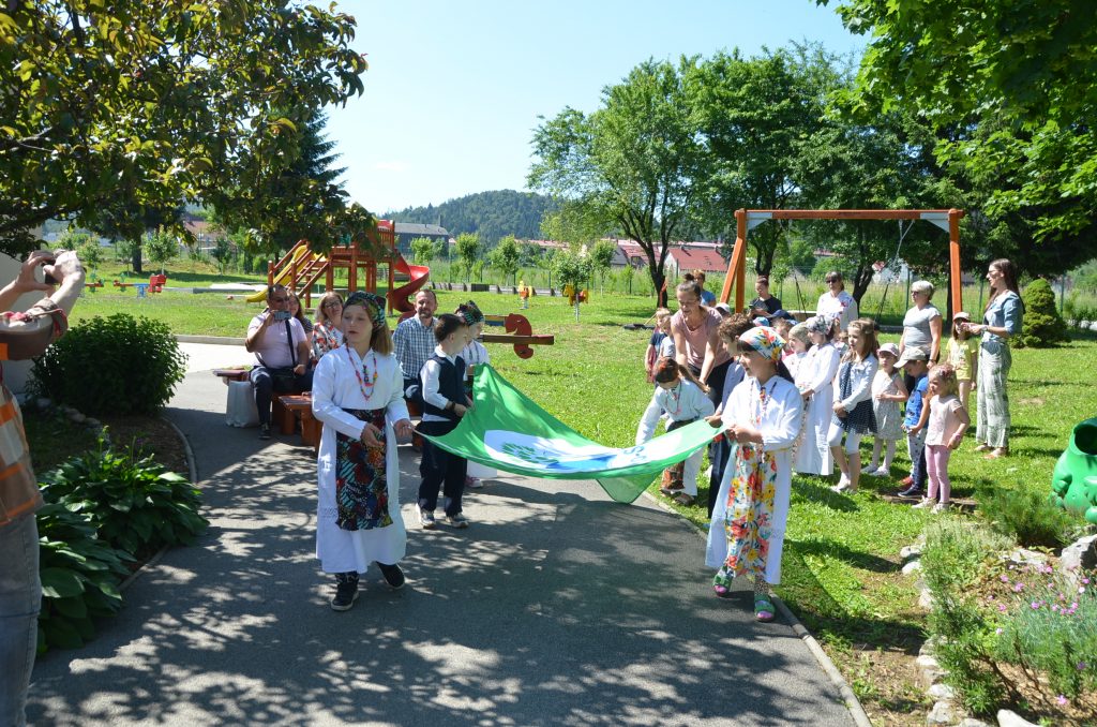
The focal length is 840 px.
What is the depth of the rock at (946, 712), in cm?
426.2
